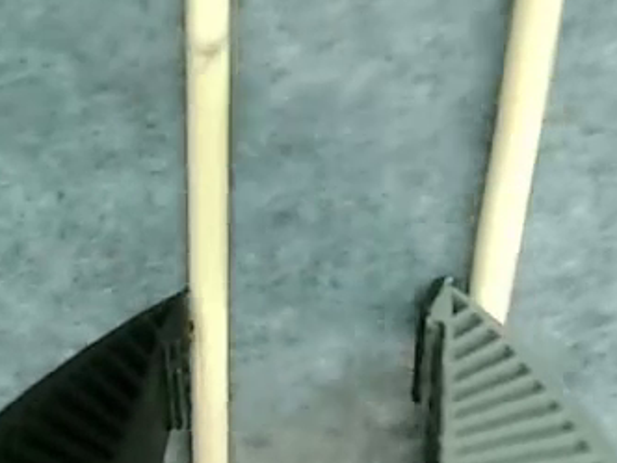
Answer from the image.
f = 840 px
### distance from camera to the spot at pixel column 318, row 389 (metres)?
0.132 metres

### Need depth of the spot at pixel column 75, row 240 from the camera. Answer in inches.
4.7 inches

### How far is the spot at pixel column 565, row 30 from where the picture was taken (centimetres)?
10.9 centimetres

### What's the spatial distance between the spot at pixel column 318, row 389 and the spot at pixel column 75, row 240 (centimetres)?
4.4 centimetres

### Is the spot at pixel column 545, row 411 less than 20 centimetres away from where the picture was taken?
Yes

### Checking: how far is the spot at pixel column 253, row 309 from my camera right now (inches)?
4.9 inches

